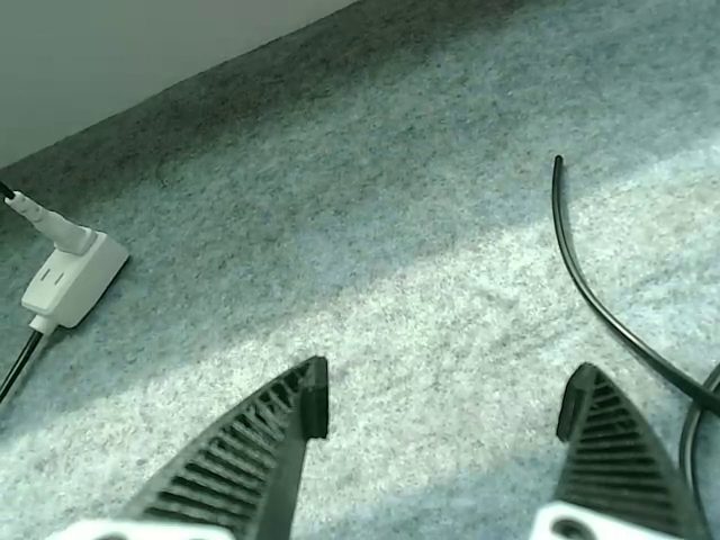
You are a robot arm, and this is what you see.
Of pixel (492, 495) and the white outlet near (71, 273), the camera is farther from the white outlet near (71, 273).
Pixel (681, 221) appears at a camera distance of 185 millimetres.
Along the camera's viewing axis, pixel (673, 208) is 188 millimetres out.
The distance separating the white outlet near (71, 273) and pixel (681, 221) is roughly 271 millimetres.
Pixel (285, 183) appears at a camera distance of 270 millimetres.
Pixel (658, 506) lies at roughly 78 millimetres from the camera.
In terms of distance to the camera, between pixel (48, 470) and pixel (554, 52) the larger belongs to pixel (554, 52).
